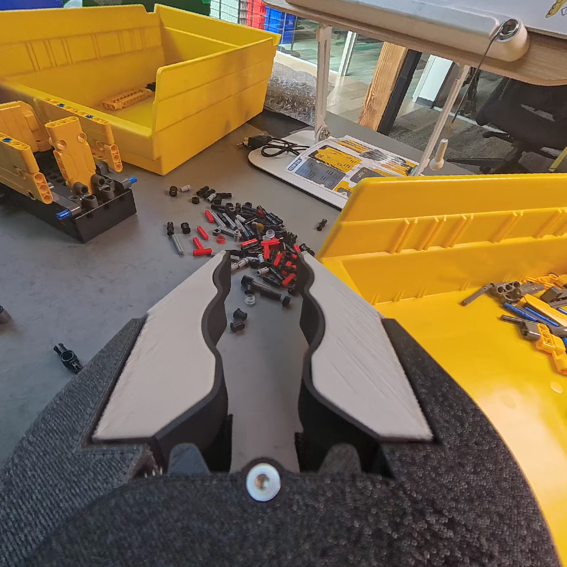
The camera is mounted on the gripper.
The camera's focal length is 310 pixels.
Out of pixel (92, 194) and pixel (548, 453), closest to the camera is pixel (548, 453).
In terms of distance to the camera, between pixel (566, 340) and pixel (361, 351) the larger belongs to pixel (566, 340).
Pixel (162, 25) appears at a camera distance of 474 millimeters.
The z-distance from the camera to pixel (180, 370) is 75 millimeters.
The distance separating pixel (361, 351) and pixel (566, 340) is roughly 250 millimeters.
A string stretched from pixel (548, 453) to pixel (180, 370) would measure 223 millimeters.
The depth at pixel (65, 114) is 239 millimeters.
The Euclidean distance from pixel (92, 194) to pixel (65, 114) measures 67 millimeters.
